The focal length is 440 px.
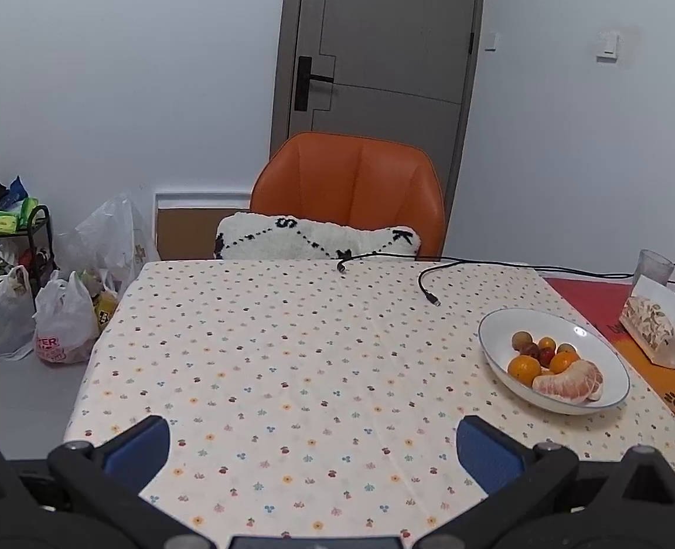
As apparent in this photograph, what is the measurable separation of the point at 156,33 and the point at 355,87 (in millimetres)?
855

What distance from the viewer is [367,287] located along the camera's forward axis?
64.7cm

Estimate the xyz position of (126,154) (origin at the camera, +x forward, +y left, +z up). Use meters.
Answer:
(1.631, 0.872, 0.520)

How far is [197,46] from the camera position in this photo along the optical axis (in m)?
1.524

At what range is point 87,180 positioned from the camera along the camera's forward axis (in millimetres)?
1625

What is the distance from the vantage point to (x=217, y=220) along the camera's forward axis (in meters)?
1.745

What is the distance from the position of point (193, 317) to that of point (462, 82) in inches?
69.83

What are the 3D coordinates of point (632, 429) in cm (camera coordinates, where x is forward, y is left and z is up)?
(40.4, -35.1, -17.0)

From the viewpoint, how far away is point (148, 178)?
1702 millimetres

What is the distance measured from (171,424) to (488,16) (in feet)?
6.590

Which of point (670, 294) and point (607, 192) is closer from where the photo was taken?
point (670, 294)

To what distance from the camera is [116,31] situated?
4.602 feet

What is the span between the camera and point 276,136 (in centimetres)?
175.9

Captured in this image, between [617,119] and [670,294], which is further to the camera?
[617,119]

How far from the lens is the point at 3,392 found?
4.052 ft

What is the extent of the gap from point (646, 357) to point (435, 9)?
5.557 ft

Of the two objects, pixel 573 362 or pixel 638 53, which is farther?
pixel 638 53

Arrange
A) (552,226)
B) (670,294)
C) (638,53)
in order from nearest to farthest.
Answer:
(670,294) < (638,53) < (552,226)

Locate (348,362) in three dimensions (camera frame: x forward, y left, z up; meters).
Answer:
(0.470, -0.012, -0.096)

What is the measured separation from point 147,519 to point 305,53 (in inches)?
72.29

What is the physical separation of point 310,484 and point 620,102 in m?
1.311

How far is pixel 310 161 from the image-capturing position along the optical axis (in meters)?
1.076

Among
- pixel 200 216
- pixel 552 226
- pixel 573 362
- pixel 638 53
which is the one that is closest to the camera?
pixel 573 362
